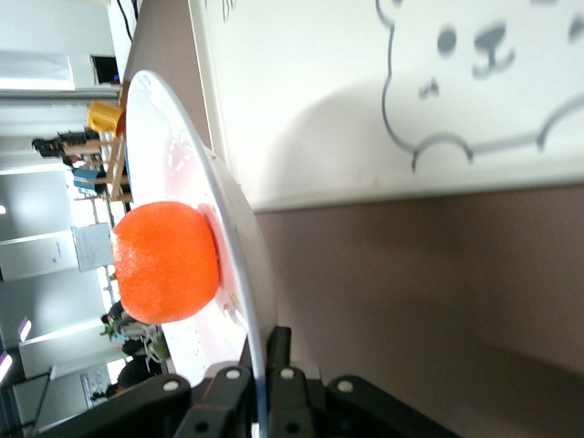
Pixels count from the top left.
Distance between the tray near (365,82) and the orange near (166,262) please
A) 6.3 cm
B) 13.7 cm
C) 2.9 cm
B)
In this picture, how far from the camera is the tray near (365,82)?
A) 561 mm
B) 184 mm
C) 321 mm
B)
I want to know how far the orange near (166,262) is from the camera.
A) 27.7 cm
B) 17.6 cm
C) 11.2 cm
B)
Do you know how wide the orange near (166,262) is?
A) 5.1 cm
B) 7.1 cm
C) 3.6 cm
A)
